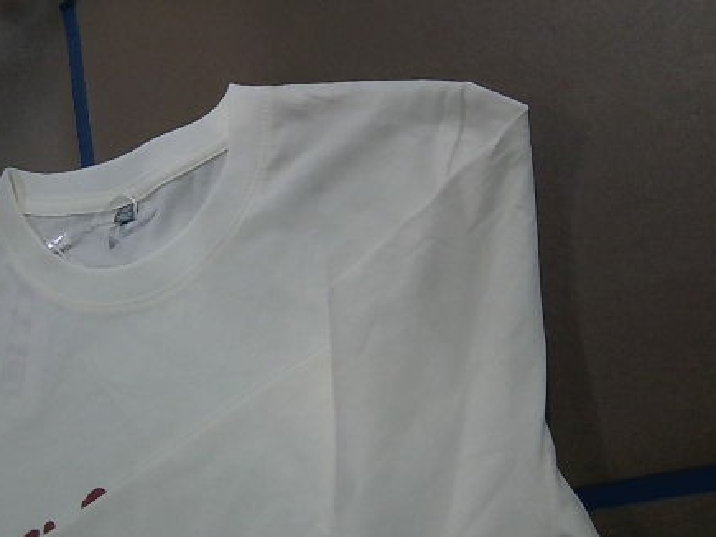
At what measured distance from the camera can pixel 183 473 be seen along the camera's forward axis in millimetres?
390

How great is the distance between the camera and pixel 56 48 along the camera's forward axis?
474mm

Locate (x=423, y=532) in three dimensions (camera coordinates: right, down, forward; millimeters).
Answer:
(28, 115, 334)

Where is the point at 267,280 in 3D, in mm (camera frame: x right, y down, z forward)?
(-47, 6, 392)

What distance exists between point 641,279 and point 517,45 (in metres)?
0.123

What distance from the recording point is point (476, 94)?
13.93 inches

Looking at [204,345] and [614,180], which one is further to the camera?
[204,345]

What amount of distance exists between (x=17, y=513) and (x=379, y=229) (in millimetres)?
266

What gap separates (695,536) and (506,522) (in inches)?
2.82

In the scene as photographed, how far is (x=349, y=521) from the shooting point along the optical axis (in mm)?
340

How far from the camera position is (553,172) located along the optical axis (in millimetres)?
345

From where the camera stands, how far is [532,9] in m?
0.361

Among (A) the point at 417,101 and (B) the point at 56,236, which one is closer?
(A) the point at 417,101

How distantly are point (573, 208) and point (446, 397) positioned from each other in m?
0.100

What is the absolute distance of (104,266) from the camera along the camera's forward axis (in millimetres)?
433

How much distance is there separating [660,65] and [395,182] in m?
0.127

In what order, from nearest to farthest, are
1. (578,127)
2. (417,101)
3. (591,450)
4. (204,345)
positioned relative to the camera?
(591,450) < (578,127) < (417,101) < (204,345)

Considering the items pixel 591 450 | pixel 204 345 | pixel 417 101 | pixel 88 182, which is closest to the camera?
pixel 591 450

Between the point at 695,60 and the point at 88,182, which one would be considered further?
the point at 88,182

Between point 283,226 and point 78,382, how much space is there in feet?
0.502

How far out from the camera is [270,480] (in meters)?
0.371

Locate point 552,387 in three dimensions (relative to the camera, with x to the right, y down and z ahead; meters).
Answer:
(0.083, 0.051, 0.331)

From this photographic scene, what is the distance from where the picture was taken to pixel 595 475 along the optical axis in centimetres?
31.9
